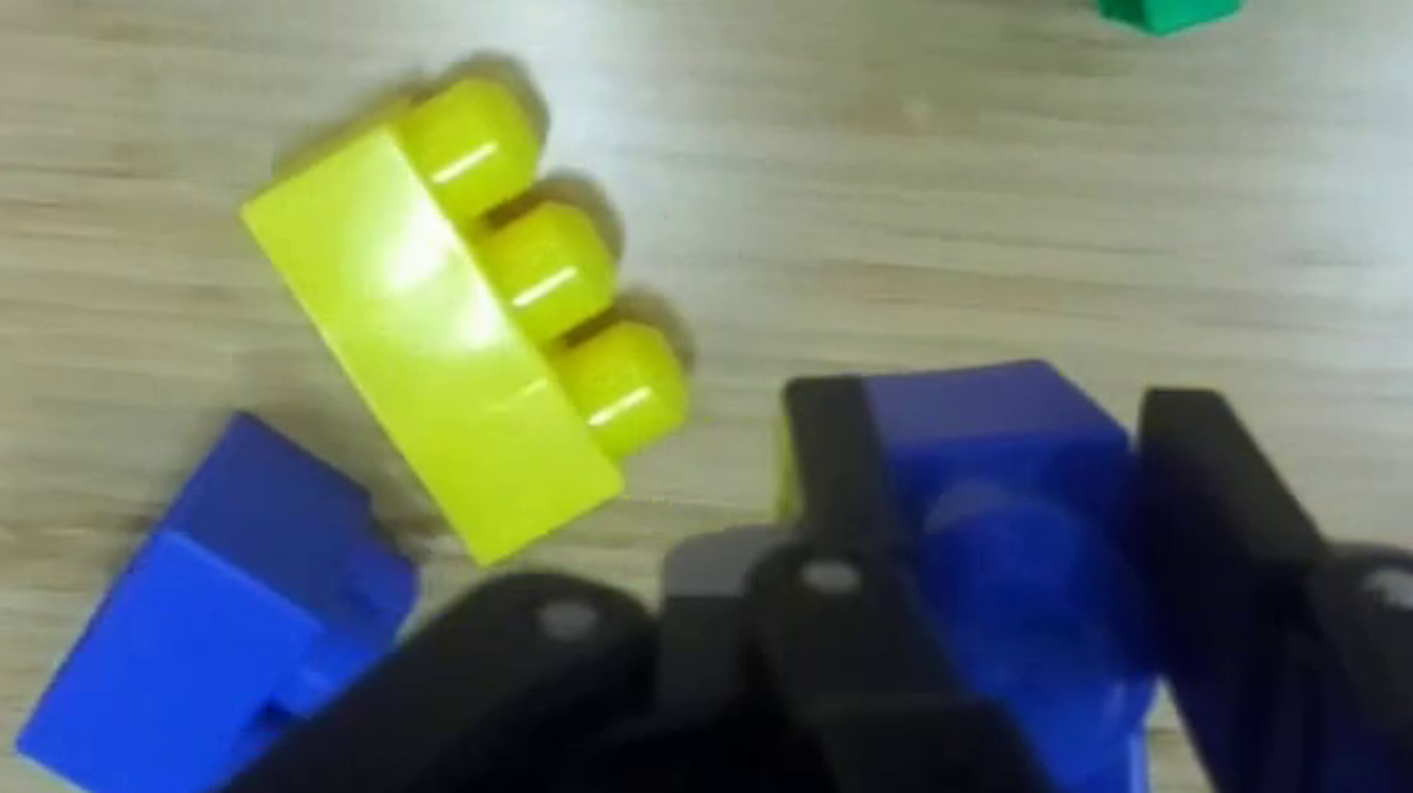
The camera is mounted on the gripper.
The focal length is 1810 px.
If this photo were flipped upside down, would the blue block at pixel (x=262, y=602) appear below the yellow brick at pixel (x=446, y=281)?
No
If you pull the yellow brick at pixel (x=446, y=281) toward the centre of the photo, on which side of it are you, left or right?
Right
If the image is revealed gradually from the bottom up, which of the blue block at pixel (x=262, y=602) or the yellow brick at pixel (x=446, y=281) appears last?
The yellow brick
